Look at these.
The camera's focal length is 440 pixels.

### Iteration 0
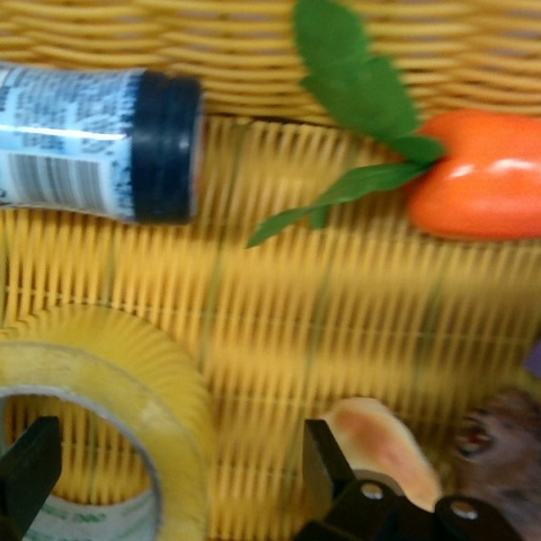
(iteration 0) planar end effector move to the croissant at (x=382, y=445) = 7.3 cm to the right, 0.4 cm down.

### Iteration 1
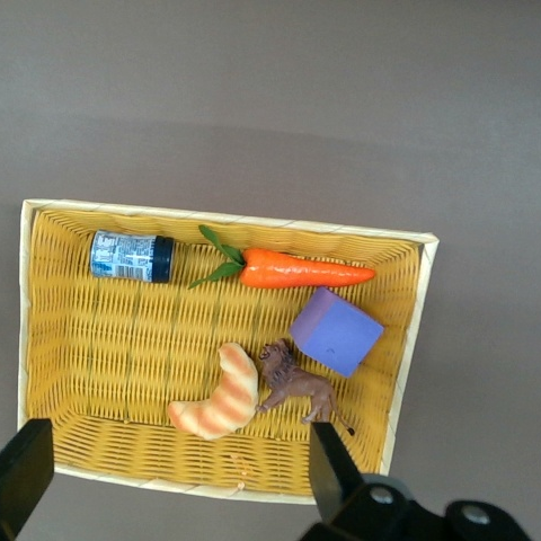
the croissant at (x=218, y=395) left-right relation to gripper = Right.
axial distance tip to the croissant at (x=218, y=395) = 30.0 cm.
